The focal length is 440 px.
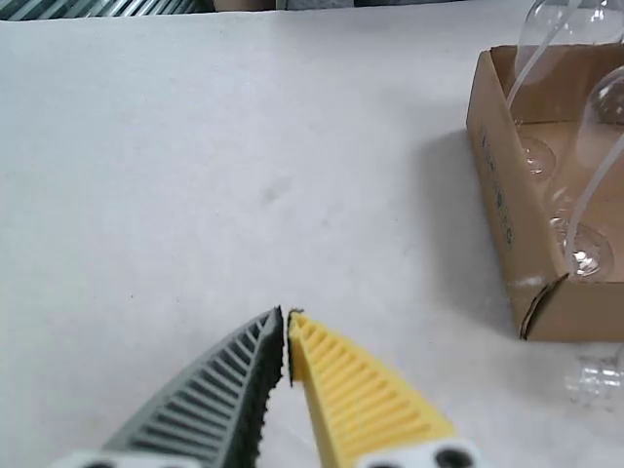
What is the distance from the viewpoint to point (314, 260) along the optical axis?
0.948 feet

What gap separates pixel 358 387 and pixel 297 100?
0.339 meters

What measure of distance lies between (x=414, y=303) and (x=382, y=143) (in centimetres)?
14.6

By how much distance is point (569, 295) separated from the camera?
8.00 inches

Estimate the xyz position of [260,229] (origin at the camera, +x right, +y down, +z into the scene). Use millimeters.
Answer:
(-37, -5, 310)

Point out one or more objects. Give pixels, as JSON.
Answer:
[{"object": "box", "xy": [499, 200]}]

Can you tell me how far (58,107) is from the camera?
0.433 metres

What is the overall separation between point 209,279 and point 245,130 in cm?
15.2

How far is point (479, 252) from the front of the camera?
282 millimetres

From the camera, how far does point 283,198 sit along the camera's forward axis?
1.074ft

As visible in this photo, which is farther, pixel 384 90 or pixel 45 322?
pixel 384 90

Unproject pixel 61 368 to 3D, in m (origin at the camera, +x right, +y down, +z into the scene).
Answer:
(-0.147, 0.077, 0.259)

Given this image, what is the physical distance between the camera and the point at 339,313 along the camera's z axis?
0.262 metres

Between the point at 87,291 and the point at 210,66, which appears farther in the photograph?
the point at 210,66

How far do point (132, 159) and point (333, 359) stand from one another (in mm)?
321

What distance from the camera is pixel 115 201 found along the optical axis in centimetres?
34.3

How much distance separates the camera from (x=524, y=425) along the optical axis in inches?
8.68
